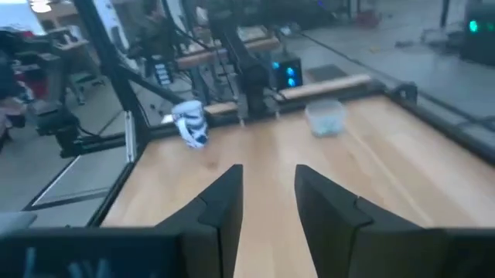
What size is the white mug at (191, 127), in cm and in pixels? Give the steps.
True size ≈ 12.4 cm
Edge pixels: (185, 102), (196, 147)
Apparent size = √((196 - 185)² + (147 - 102)²) = 46 px
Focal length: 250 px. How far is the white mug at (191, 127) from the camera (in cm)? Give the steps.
Distance = focal length × true size / apparent size = 250 × 12.4 / 46 = 67.4 cm
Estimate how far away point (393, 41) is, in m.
3.862
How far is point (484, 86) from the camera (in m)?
2.260
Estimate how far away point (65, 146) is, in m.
0.782
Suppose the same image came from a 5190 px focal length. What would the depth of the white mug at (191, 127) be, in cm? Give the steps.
Distance = focal length × true size / apparent size = 5190 × 12.4 / 46 = 1399.0 cm
